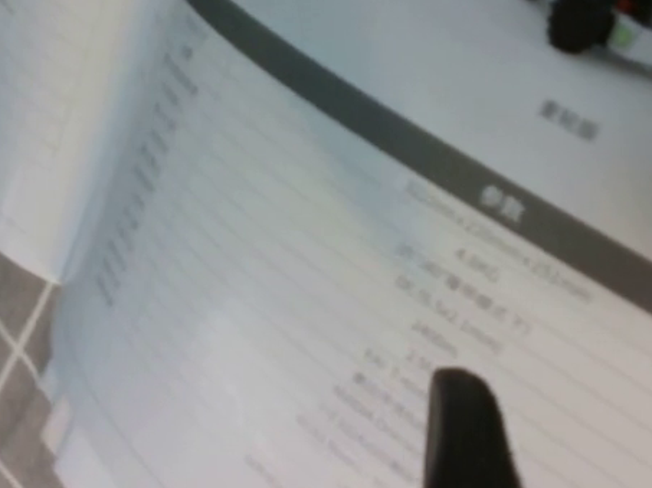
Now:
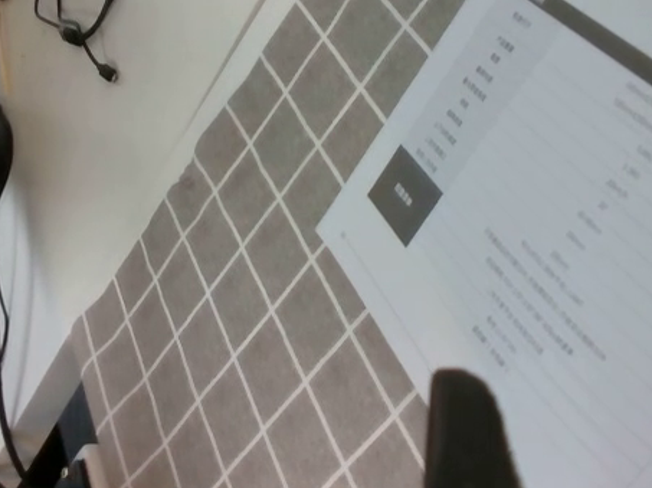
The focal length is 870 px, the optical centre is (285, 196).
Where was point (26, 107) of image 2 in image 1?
out of view
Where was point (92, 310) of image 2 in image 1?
out of view
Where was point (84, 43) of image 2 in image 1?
out of view
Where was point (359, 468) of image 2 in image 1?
out of view
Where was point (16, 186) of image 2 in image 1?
out of view
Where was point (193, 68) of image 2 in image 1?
out of view
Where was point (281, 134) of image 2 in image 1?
out of view
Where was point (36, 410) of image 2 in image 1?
out of view
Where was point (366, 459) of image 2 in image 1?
out of view
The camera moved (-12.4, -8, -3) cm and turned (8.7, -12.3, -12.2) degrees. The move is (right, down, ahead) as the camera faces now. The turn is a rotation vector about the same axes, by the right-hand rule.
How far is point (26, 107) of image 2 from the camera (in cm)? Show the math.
Match in image 1: out of view, so can't triangulate
Estimated depth ~ 79.3 cm
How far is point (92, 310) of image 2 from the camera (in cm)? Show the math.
Match in image 1: out of view, so can't triangulate
Estimated depth ~ 61.7 cm
